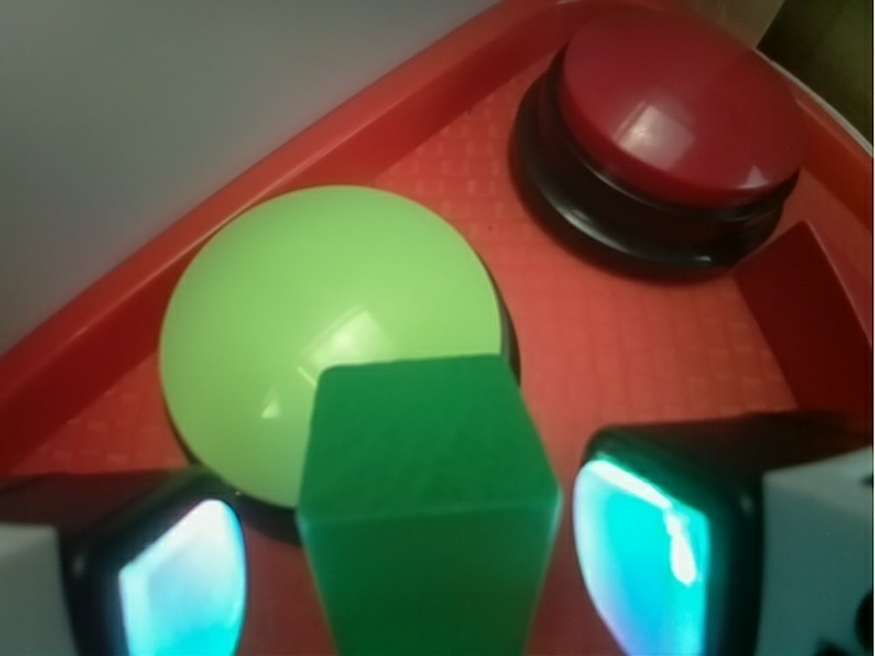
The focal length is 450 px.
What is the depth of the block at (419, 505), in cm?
5.2
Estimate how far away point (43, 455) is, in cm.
11.8
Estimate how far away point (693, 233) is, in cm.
11.8
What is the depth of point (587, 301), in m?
0.131
